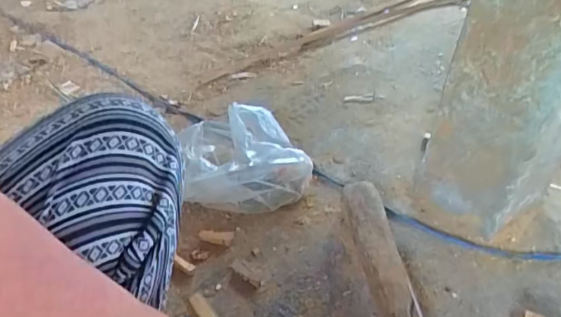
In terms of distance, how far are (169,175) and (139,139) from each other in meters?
0.034

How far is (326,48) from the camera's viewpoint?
113.2 cm

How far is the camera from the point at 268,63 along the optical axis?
108.0cm

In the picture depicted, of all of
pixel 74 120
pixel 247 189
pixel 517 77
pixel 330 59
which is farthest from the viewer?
pixel 330 59

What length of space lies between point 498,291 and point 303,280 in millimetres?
266

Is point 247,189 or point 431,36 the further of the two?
point 431,36

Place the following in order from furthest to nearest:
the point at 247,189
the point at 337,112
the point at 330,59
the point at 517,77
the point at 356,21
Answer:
1. the point at 356,21
2. the point at 330,59
3. the point at 337,112
4. the point at 247,189
5. the point at 517,77

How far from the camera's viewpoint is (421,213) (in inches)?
28.50

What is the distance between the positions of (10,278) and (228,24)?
1135 millimetres

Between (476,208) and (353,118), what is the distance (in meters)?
0.306

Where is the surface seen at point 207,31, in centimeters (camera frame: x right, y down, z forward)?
(-19.0, -32.7, 121.4)

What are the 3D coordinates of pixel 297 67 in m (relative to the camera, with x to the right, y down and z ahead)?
(0.037, -0.204, 1.063)

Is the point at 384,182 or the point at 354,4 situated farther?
the point at 354,4

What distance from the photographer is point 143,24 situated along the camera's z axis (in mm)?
1287

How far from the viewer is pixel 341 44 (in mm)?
1142

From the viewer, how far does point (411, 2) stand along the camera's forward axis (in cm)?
135.4

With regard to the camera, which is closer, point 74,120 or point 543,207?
point 74,120

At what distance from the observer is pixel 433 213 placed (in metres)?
0.717

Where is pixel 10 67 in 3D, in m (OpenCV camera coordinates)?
(-0.612, -0.206, 1.070)

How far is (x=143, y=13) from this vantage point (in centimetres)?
130.3

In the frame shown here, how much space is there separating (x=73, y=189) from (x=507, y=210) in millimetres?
577

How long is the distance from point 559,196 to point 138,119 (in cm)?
70.8

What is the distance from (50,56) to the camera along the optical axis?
3.607 feet
